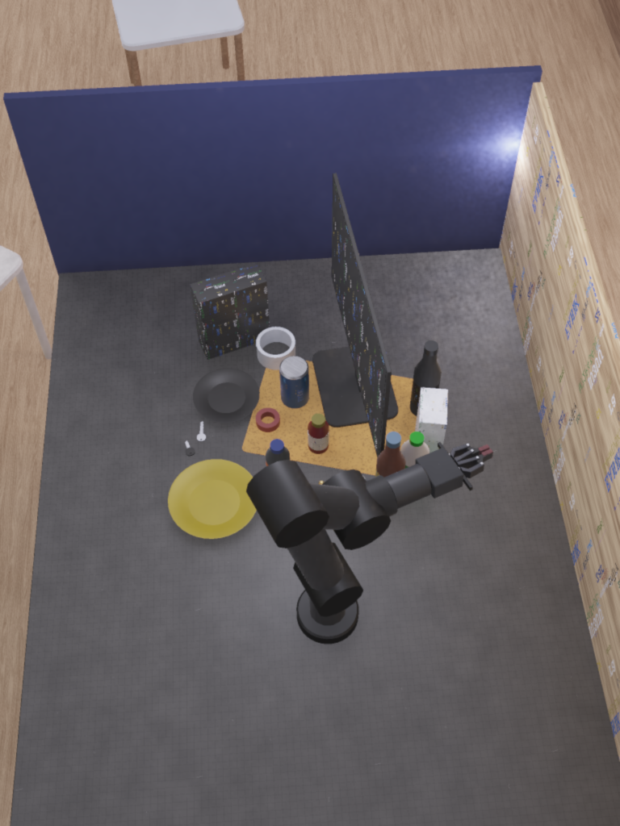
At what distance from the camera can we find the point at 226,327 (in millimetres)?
2413

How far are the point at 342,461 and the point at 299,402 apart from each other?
0.574 ft

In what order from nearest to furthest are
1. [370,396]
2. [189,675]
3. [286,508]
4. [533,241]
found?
[286,508], [189,675], [370,396], [533,241]

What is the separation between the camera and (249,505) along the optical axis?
2.240 meters

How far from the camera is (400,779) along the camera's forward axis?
1.929m

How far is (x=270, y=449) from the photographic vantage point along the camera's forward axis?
220.1 cm

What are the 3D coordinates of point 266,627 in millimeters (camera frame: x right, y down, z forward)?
(-87, 433, 2100)

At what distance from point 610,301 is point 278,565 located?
188.6cm

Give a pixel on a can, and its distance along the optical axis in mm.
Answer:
(294, 381), 2305 mm

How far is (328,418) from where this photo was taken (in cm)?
237.0

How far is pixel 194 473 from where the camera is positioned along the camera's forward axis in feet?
7.501

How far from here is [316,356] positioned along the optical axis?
2.469 m

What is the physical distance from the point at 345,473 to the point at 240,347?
774mm

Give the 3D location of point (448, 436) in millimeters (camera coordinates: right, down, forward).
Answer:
(314, 54, 2352)

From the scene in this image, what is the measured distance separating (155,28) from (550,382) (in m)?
2.186

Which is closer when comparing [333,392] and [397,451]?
[397,451]

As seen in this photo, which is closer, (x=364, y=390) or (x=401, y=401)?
(x=364, y=390)

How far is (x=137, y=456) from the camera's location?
7.641ft
